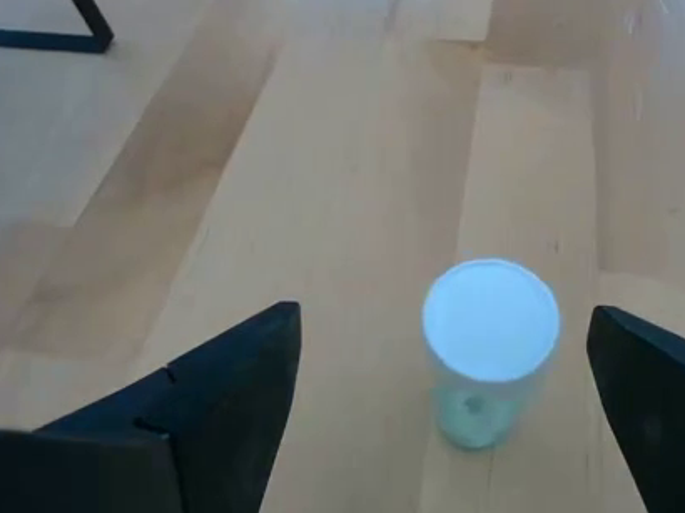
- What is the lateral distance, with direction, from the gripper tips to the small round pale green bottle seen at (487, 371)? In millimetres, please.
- right: 6 millimetres
